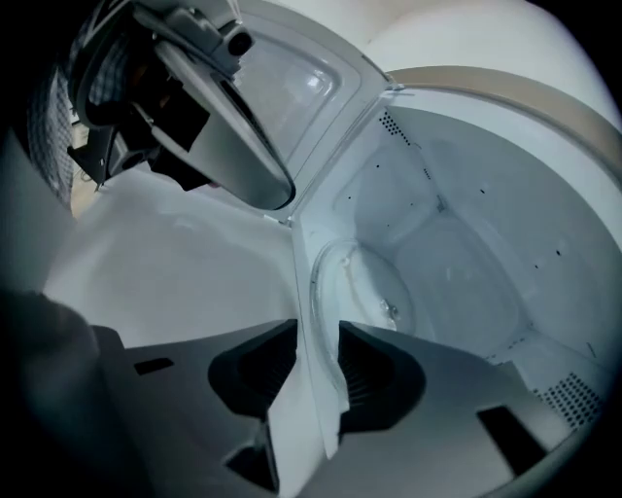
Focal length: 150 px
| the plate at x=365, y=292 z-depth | 0.197 meters |
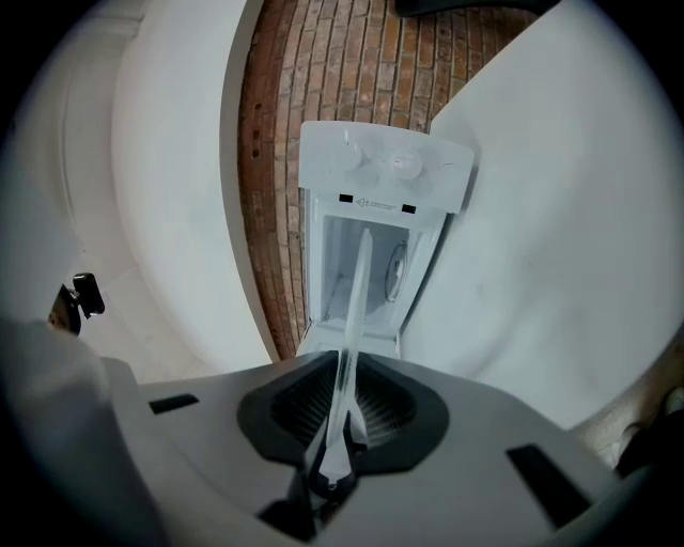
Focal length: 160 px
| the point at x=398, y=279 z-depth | 0.443 meters |
